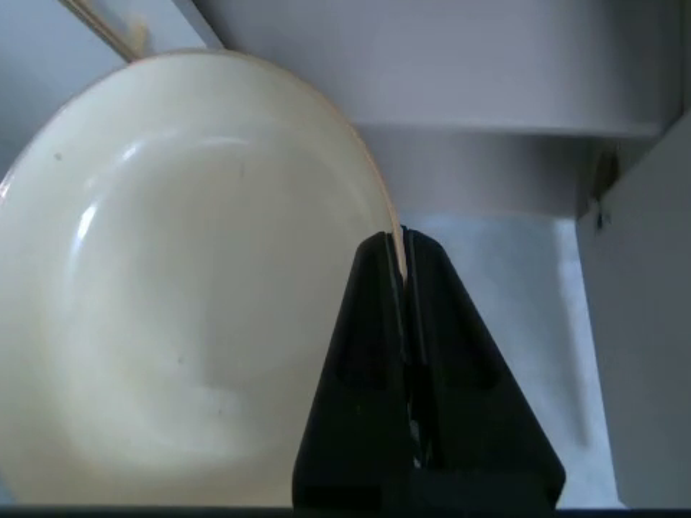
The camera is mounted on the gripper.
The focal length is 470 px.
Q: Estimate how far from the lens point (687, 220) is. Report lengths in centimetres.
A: Measured from the camera, point (687, 220) is 41.0 cm away.
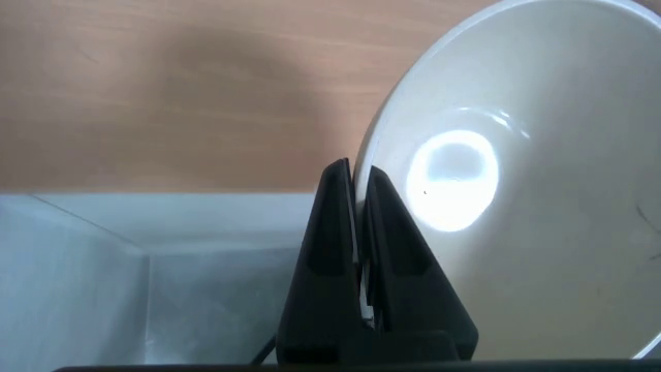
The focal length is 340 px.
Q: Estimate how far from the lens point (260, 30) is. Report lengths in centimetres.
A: Measured from the camera, point (260, 30) is 31.1 cm away.
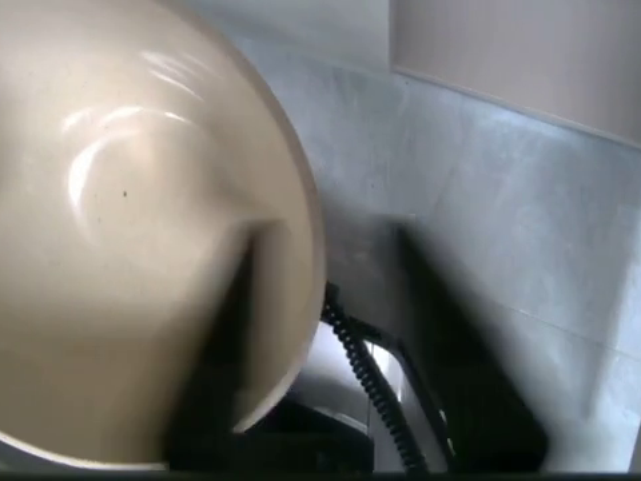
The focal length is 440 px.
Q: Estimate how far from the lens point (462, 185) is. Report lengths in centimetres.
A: Measured from the camera, point (462, 185) is 66.4 cm away.
